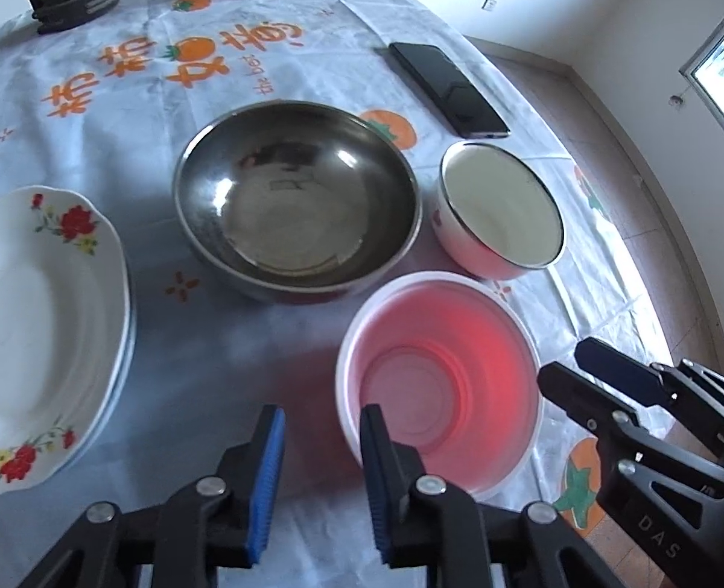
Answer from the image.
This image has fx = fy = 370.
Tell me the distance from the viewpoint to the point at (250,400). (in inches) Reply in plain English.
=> From where the picture was taken, the point at (250,400) is about 7.4 inches away.
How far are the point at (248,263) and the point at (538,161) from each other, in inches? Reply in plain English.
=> In the real scene, the point at (248,263) and the point at (538,161) are separated by 13.0 inches, point to point.
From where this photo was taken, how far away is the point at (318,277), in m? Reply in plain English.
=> Seen from the camera, the point at (318,277) lies at a depth of 0.193 meters.
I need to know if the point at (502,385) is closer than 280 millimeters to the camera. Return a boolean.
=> True
